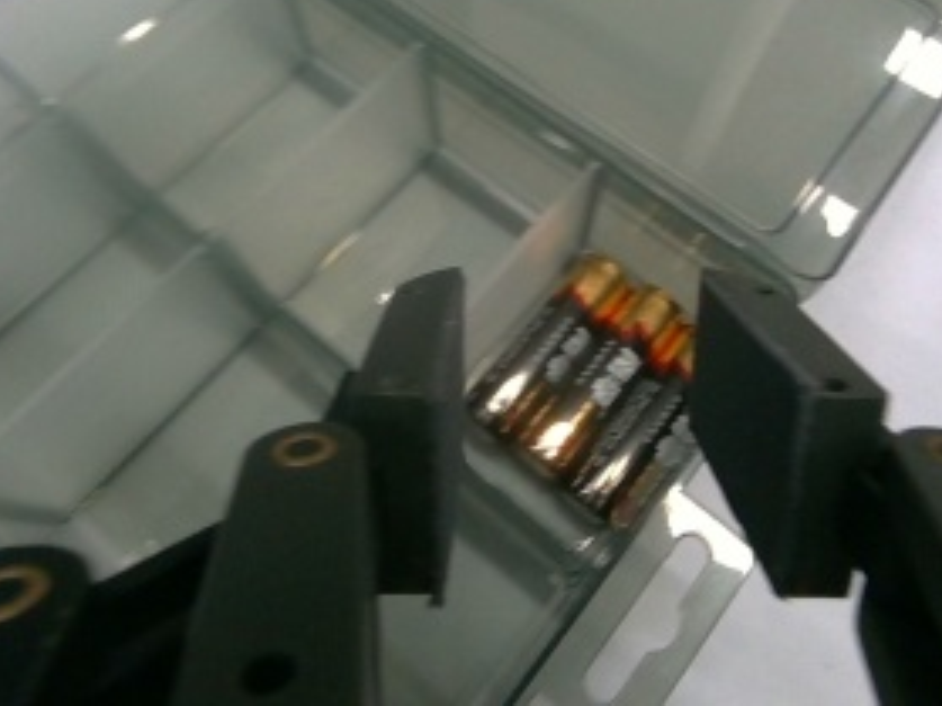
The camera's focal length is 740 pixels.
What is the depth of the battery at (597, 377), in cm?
16.8
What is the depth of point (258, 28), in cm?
18.8
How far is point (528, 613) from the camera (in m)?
0.157
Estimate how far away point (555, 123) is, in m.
0.157
